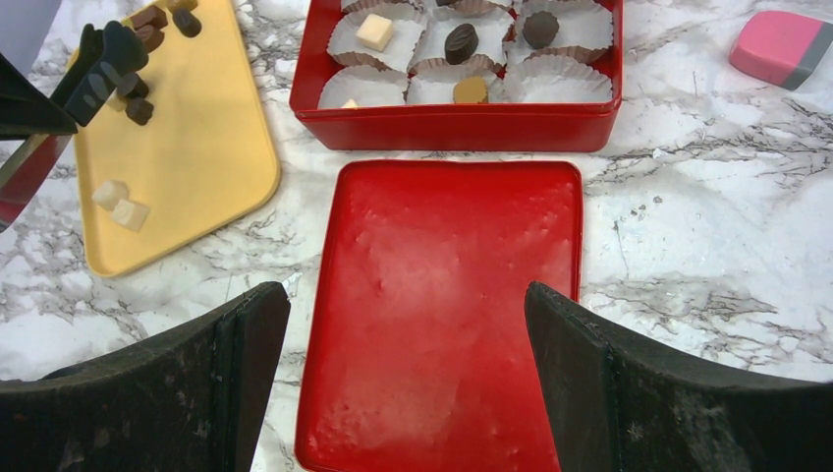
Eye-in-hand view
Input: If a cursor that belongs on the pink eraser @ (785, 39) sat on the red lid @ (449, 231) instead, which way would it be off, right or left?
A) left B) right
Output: A)
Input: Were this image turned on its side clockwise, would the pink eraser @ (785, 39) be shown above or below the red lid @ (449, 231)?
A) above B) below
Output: B)
